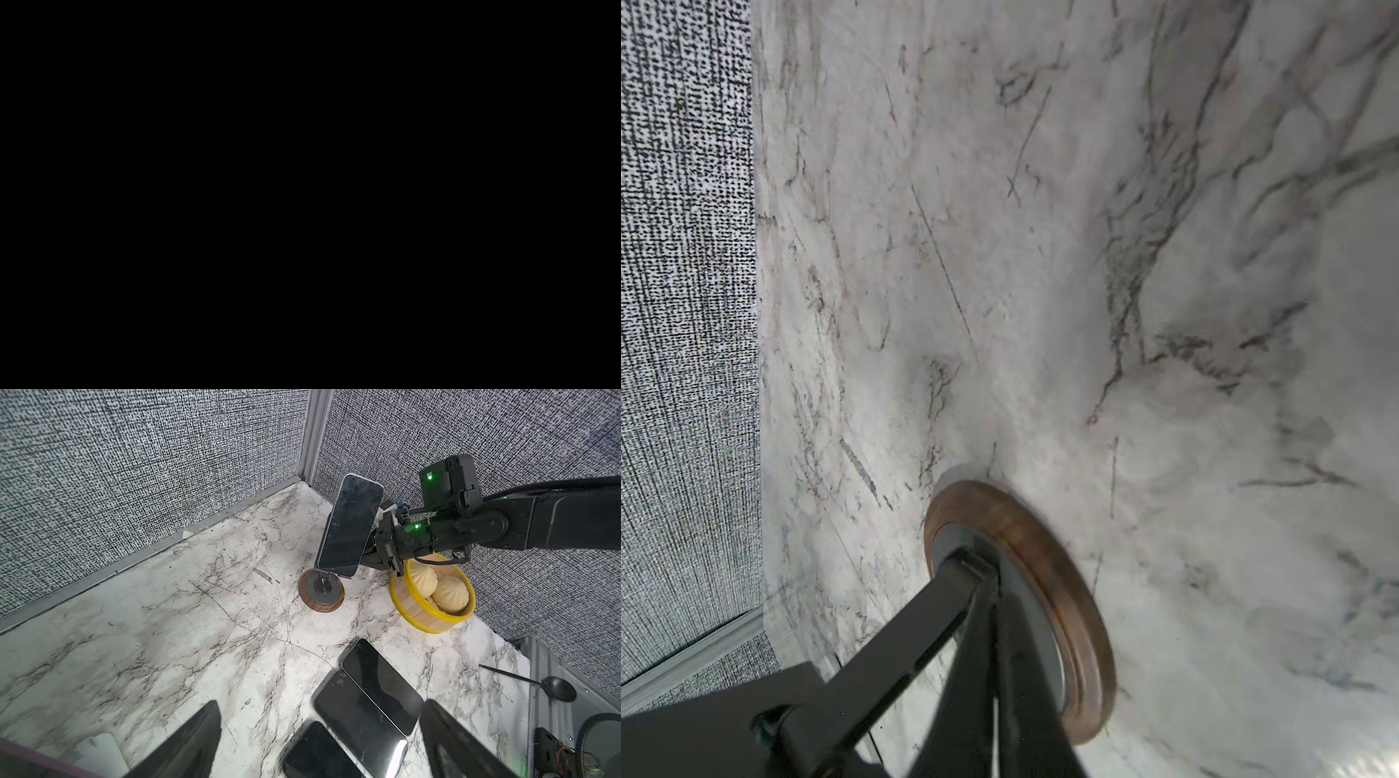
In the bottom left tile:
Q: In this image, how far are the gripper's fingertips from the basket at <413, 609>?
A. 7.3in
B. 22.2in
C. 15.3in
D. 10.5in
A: C
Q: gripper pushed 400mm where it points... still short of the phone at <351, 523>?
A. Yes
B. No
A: B
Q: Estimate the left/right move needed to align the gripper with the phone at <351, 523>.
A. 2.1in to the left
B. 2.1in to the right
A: B
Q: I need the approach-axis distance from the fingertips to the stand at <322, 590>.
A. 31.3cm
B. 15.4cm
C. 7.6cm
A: A
